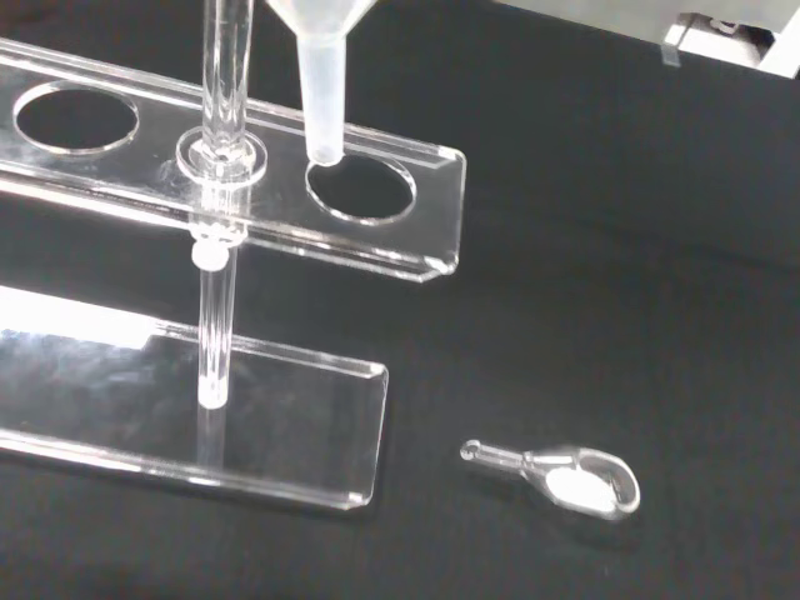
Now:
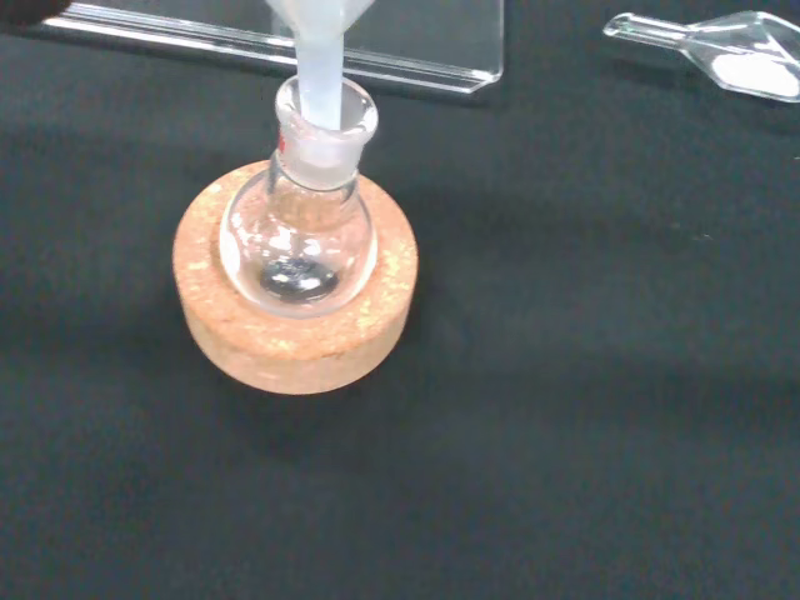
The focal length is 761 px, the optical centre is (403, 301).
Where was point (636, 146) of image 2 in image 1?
[476, 562]
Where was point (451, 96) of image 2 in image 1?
[329, 511]
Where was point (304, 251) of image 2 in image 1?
out of view
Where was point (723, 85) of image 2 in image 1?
[554, 501]
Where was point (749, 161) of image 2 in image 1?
[567, 576]
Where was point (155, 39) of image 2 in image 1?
[93, 461]
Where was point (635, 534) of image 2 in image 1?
out of view
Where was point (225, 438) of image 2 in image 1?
out of view
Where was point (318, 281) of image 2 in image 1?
out of view
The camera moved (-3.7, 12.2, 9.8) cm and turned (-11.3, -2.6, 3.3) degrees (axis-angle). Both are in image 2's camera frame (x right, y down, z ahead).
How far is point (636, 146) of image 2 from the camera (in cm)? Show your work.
Same point in image 1: (476, 562)
Lens distortion: small
With the camera's turn undone = (476, 562) rotated by (11.3, 2.6, -3.3) degrees = (517, 399)
Disparity in y = 399 - 146 = 253 px
Pixels from centre = 399 - 301 = 98 px
Depth = (focal length * move down - pixels from centre * move ahead) / disparity = (761 * 12.2 - 98 * 9.8) / 253 = (9284.2 - 960.4) / 253 = 8323.8 / 253 = 32.9 cm
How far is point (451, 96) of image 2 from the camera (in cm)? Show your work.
Same point in image 1: (329, 511)
Lens distortion: small
With the camera's turn undone = (329, 511) rotated by (11.3, 2.6, -3.3) degrees = (373, 358)
Disparity in y = 358 - 96 = 262 px
Pixels from centre = 358 - 301 = 57 px
Depth = (focal length * move down - pixels from centre * move ahead) / disparity = (761 * 12.2 - 57 * 9.8) / 262 = (9284.2 - 558.6) / 262 = 8725.6 / 262 = 33.3 cm
